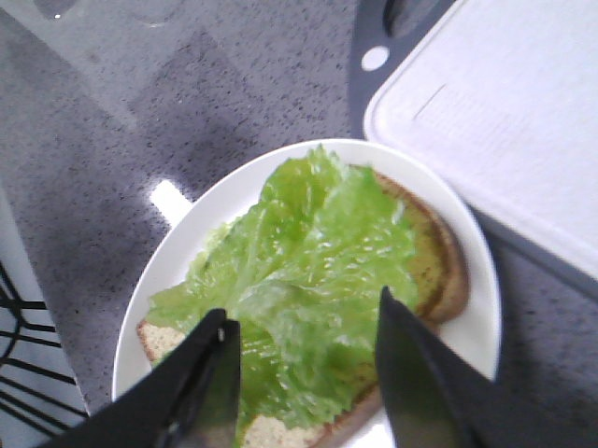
Prompt: To bring the bread slice @ (439, 271) and the gripper together by moving only the gripper, which way should it go in the camera view: right or left?
Response: right

Prompt: Would a gripper nudging the plate @ (472, 335) straight to the image's closest side edge push it left or right?
Response: right

Prompt: Scanning the image from left to right, would you reach the bread slice @ (439, 271) before or after the gripper?
Response: after

Prompt: If the robot kept only the right half of the image, would the part of the plate @ (472, 335) still be visible?
Response: yes

